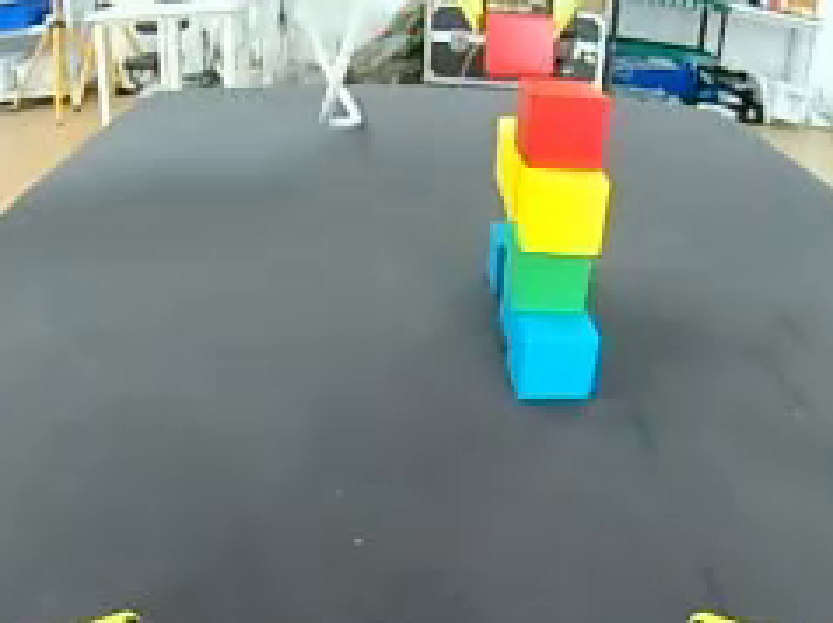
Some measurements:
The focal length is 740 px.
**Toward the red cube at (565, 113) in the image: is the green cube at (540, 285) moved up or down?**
up

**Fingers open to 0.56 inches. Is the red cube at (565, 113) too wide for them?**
yes

